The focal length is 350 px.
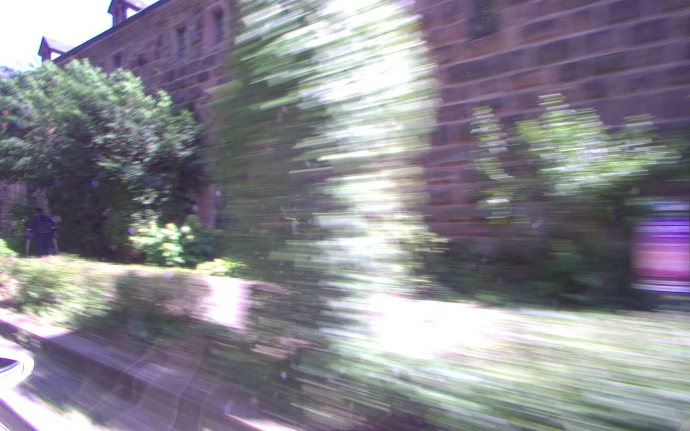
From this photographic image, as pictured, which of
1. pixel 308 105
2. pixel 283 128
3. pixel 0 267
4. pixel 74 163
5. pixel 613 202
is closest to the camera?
pixel 308 105

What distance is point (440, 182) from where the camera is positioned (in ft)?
25.6

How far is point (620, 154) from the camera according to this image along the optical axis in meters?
5.03

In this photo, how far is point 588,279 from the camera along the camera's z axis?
4.64 m

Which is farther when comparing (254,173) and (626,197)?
(626,197)

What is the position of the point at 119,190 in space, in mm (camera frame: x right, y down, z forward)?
(-6915, -924, 10792)

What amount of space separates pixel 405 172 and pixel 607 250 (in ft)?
16.9

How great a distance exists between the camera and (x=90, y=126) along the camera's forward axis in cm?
971

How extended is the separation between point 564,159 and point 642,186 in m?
1.03

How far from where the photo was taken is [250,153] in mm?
2329

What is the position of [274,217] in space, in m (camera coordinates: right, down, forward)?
(-0.42, -0.03, 2.09)

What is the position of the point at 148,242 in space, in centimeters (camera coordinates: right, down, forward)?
(-563, 56, 1007)

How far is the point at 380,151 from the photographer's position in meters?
1.94

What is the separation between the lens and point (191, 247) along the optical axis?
401 inches

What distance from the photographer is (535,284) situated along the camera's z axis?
5.43 meters

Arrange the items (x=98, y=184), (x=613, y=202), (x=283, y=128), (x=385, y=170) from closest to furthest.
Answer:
1. (x=385, y=170)
2. (x=283, y=128)
3. (x=613, y=202)
4. (x=98, y=184)

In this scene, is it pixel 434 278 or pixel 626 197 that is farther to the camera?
pixel 434 278

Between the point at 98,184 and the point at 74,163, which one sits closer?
the point at 74,163

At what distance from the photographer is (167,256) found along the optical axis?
9.92 metres

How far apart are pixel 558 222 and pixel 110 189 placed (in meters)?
12.0

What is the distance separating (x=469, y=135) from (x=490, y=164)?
1.46 metres

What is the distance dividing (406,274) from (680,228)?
3.78 m

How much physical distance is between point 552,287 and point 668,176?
2002mm
